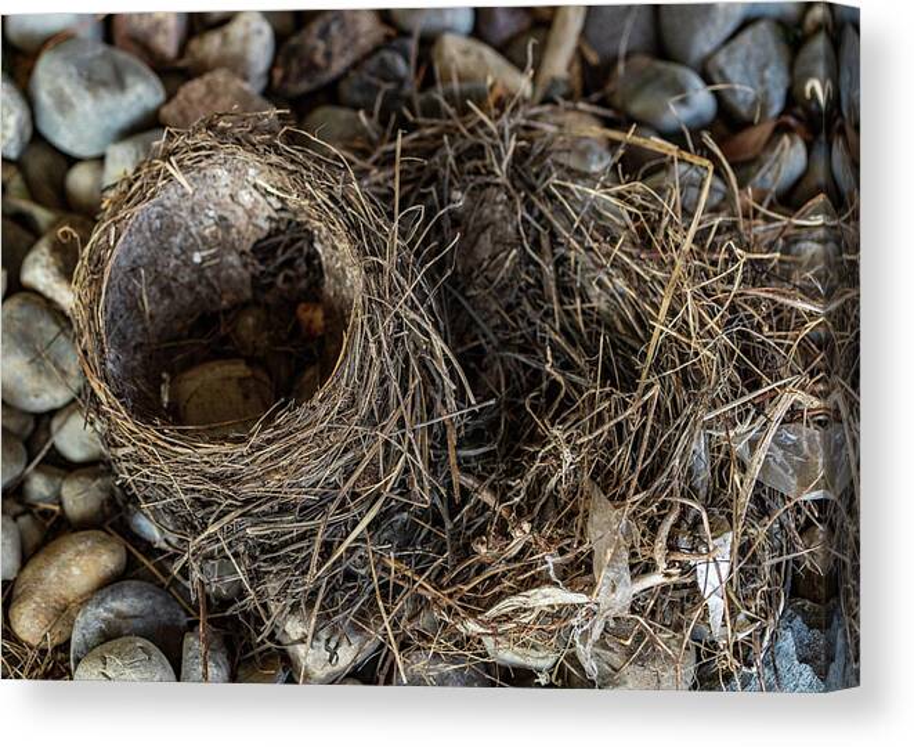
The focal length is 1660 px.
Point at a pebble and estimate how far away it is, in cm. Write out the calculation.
Pixel: (91, 96)
Opposite edges: (32, 98), (163, 93)
Size in the image = √((163 − 32)² + (98 − 93)²) = 131 px
Actual size ≈ 5.0 cm
Depth = focal length × actual size / size in the image = 1660 × 5.0 / 131 = 63.4 cm
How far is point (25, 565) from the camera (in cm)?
61.5
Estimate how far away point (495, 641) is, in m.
0.580
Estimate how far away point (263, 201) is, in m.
0.615
